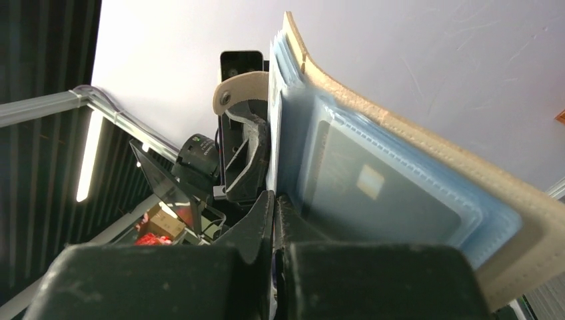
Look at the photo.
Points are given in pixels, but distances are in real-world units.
the point at (58, 87) distance from the point at (110, 100): 178.2 cm.
the point at (210, 73) distance from the point at (518, 105): 58.7 cm.
the point at (210, 101) distance from the point at (506, 62): 56.6 cm.
camera-nearest of the point at (110, 100) and the point at (96, 193): The point at (110, 100).
